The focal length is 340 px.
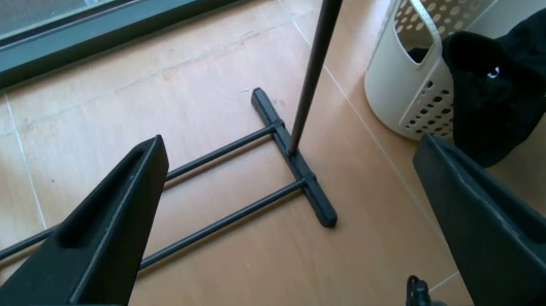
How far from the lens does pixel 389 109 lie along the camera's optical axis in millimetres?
822

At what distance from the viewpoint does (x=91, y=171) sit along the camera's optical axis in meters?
0.809

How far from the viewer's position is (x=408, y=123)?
0.803 metres

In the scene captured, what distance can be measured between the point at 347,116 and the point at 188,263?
54.5 centimetres

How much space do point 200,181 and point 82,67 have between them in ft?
1.557

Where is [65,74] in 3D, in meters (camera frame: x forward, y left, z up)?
(0.903, 0.566, 0.214)

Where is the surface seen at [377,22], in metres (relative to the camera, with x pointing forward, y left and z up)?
(1.033, -0.316, 0.400)

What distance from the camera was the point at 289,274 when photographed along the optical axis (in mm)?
747

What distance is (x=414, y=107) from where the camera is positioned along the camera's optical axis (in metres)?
0.737

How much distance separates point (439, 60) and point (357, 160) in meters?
0.343

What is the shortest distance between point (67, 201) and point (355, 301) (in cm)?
70.2

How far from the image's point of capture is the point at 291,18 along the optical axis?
1.020 metres

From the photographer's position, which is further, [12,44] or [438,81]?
[12,44]

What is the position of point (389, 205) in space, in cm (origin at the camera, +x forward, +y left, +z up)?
(82.3, -28.4, -12.9)

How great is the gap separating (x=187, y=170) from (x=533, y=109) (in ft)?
2.272

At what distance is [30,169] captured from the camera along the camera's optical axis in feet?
2.638

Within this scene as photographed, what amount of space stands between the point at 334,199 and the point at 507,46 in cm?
51.9

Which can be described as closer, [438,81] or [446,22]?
[438,81]

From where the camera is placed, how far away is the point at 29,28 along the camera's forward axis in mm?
862

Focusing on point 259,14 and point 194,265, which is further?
point 259,14

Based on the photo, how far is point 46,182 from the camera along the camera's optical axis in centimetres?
79.3
